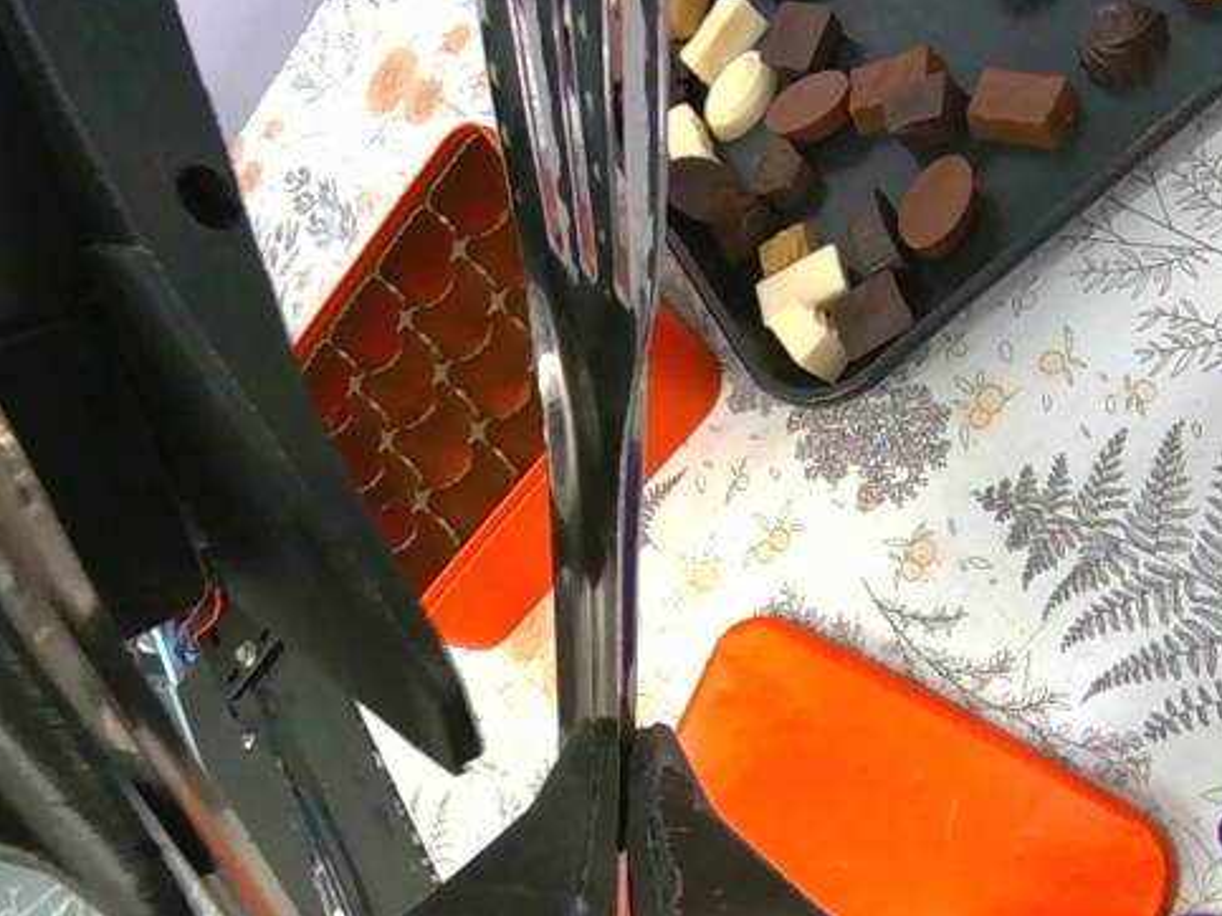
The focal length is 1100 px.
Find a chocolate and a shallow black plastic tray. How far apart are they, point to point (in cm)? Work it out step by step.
Chocolate: at (1023, 105), depth ≈ 38.7 cm
Shallow black plastic tray: at (1030, 185), depth ≈ 39.8 cm
Offset across the image ≈ 2.6 cm
Depth offset = 39.8 - 38.7 = 1.1 cm
Total distance = √(offset across the image² + depth offset²) = √(2.6² + 1.1²) = 2.8 cm
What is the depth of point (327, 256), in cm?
66.0
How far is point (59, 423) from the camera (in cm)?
16.2
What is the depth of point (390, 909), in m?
0.533
